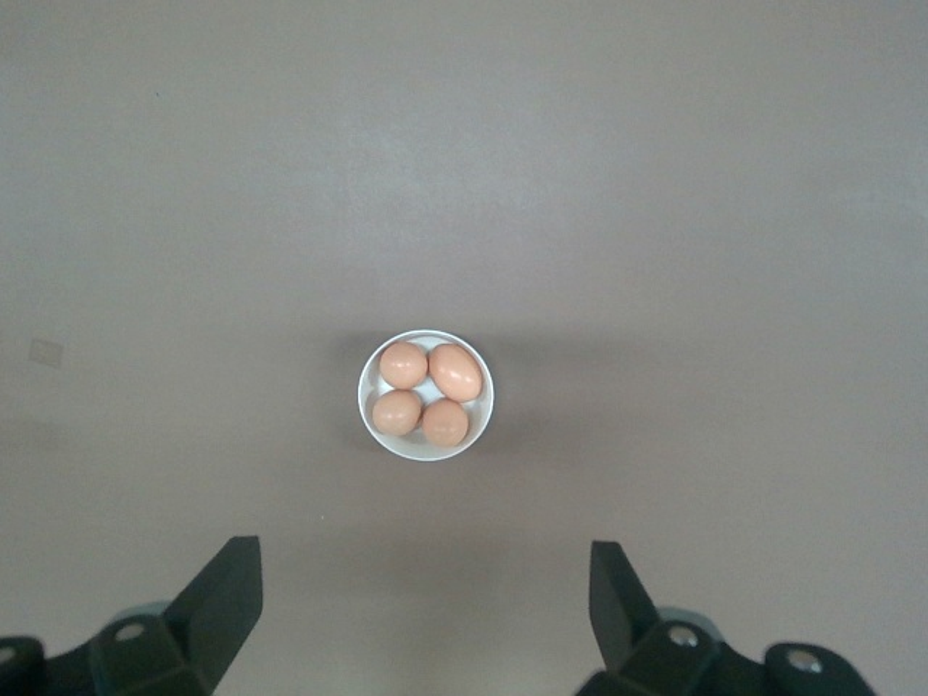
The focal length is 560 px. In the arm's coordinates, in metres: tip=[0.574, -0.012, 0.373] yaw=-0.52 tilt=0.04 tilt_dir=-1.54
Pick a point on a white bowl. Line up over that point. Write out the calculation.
White bowl: at (411, 445)
Spot straight below the gripper: (444, 363)
Offset right in the picture ≈ -0.032 m
Offset up in the picture ≈ -0.076 m
Picture right, in the arm's axes = (cos(yaw), sin(yaw)) = (cos(-0.52), sin(-0.52)) = (0.868, -0.497)
Picture up, in the arm's axes = (-sin(yaw), cos(yaw)) = (0.497, 0.868)
Move = offset right × picture right + offset up × picture up = -0.032 × (0.868, -0.497) + (-0.076) × (0.497, 0.868) = (-0.066, -0.050) m
New position = tip + move = (0.574, -0.012) + (-0.066, -0.050) = (0.508, -0.062) m
Distance to move = √((-0.066)² + (-0.050)²) = 0.083 m
Lined up before moving (within 0.02 m)? 0.083 ≥ 0.02, so no
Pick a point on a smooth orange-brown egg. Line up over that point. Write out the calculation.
Smooth orange-brown egg: at (398, 409)
Spot straight below the gripper: (444, 363)
Offset right in the picture ≈ -0.041 m
Offset up in the picture ≈ -0.039 m
Picture right, in the arm's axes = (cos(yaw), sin(yaw)) = (cos(-0.52), sin(-0.52)) = (0.868, -0.497)
Picture up, in the arm's axes = (-sin(yaw), cos(yaw)) = (0.497, 0.868)
Move = offset right × picture right + offset up × picture up = -0.041 × (0.868, -0.497) + (-0.039) × (0.497, 0.868) = (-0.055, -0.013) m
New position = tip + move = (0.574, -0.012) + (-0.055, -0.013) = (0.519, -0.025) m
Distance to move = √((-0.055)² + (-0.013)²) = 0.057 m
Lined up before moving (within 0.02 m)? 0.057 ≥ 0.02, so no
